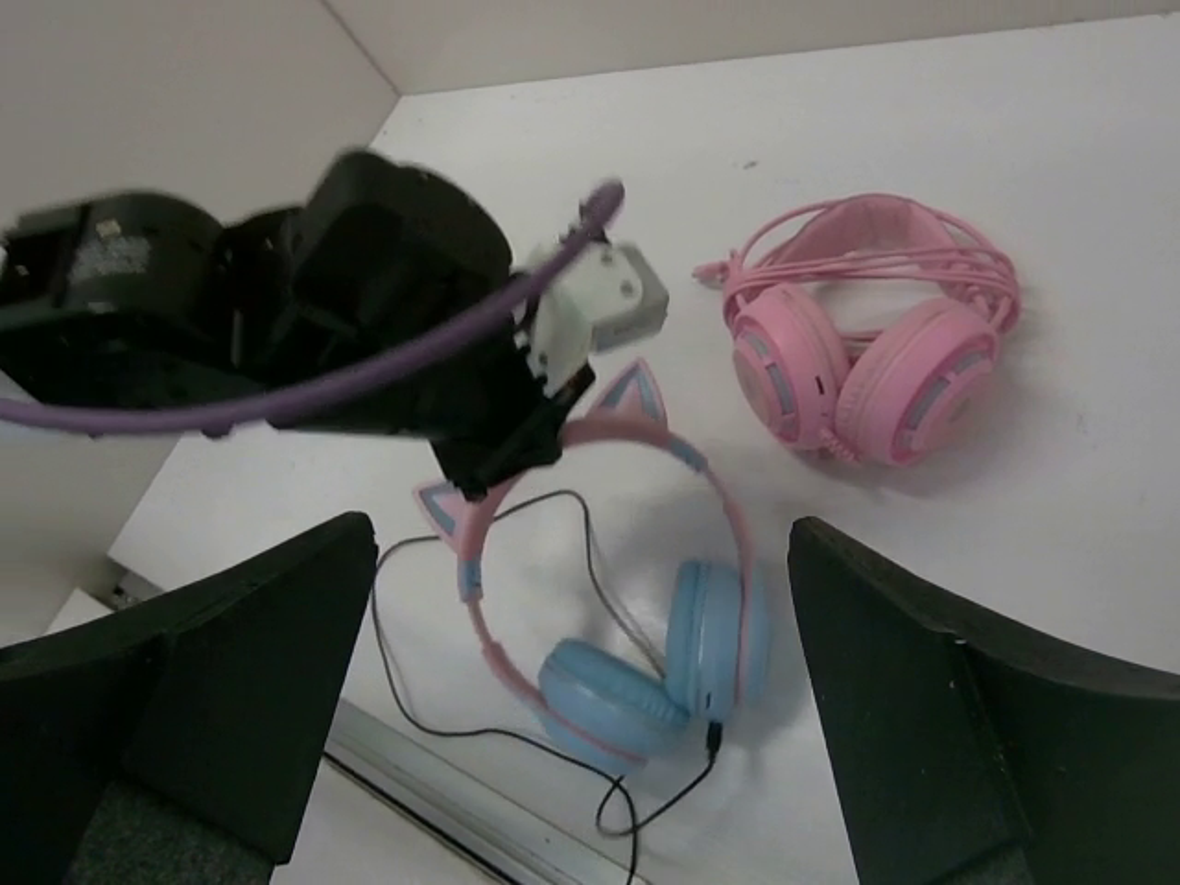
Operator: The headphones at pixel 882,395 less wide than 20 in? Return a boolean.
Robot: true
Operator: Check which of the headphones at pixel 882,395 and the headband at pixel 629,413 is farther from the camera. Use a full sentence.
Robot: Of the headphones at pixel 882,395 and the headband at pixel 629,413, the more distant from the viewpoint is the headband.
